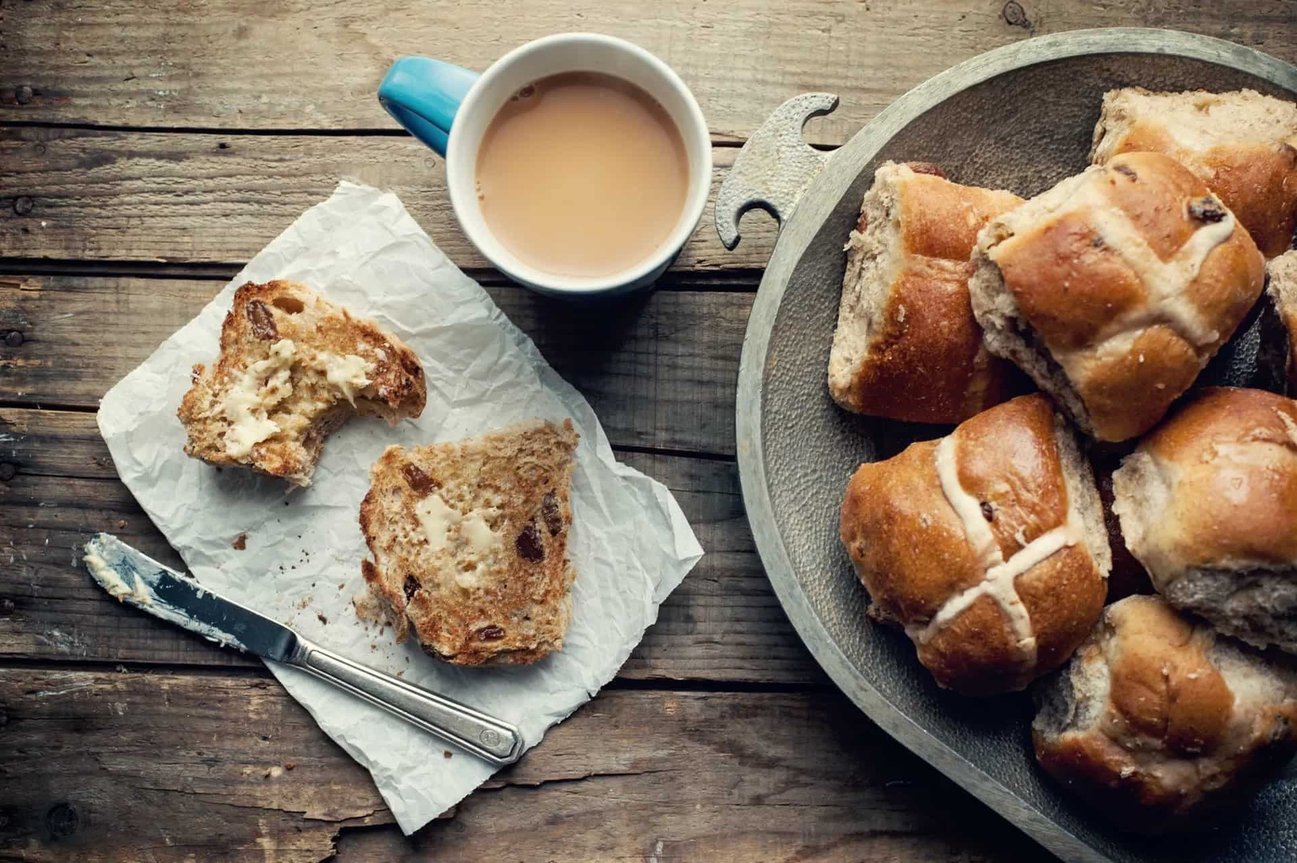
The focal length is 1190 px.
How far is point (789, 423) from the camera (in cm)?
41.9
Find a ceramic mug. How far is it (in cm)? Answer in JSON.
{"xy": [480, 97], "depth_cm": 39.0}
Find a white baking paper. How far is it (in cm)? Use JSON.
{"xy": [327, 510], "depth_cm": 45.5}
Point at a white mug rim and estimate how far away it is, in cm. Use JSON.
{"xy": [581, 281], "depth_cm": 39.6}
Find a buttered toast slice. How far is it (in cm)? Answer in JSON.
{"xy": [294, 381], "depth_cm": 43.9}
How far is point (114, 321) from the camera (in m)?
0.466
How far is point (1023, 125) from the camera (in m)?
0.420
